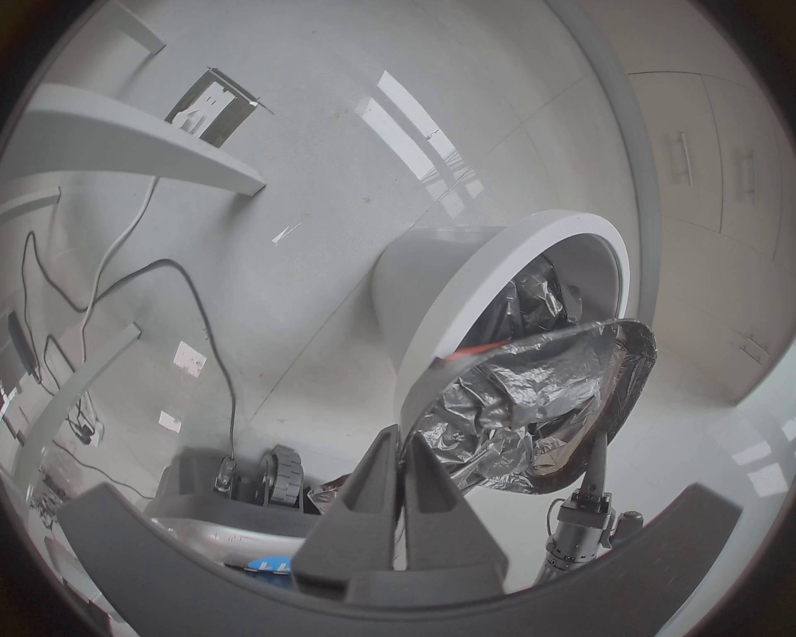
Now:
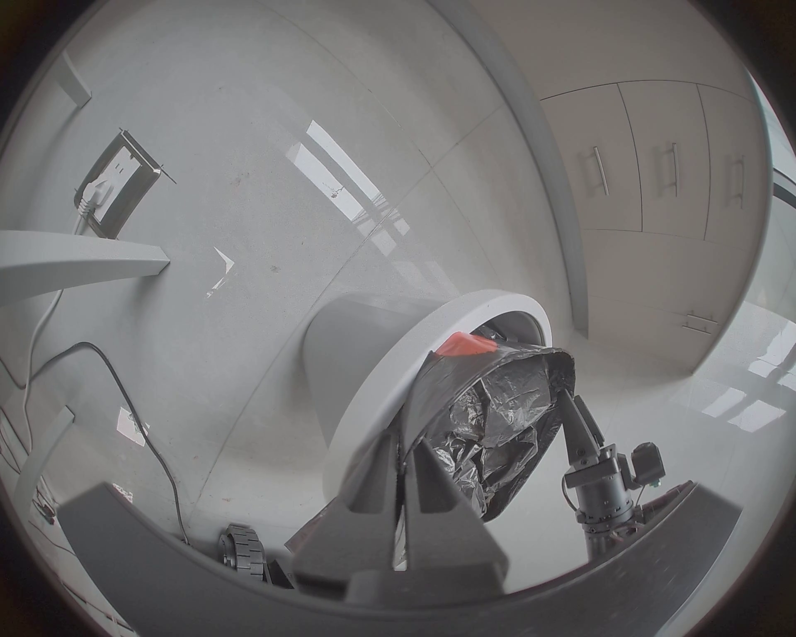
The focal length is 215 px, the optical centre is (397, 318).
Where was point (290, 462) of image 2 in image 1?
[349, 390]
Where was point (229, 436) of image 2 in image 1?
[298, 356]
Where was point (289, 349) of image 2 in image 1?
[371, 279]
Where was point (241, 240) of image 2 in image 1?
[337, 170]
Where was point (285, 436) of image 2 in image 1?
[351, 363]
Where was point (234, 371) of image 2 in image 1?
[316, 294]
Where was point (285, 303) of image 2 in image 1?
[373, 234]
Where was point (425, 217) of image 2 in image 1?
[513, 171]
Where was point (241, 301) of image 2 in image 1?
[332, 227]
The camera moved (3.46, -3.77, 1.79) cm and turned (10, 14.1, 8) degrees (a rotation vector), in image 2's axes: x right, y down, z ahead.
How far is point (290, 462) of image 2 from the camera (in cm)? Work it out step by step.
Same point in image 1: (349, 390)
Lens distortion: too large to triangulate
Depth by eye ≈ 31.8 cm
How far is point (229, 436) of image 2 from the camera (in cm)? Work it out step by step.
Same point in image 1: (298, 356)
Lens distortion: too large to triangulate
Depth by eye ≈ 25.4 cm
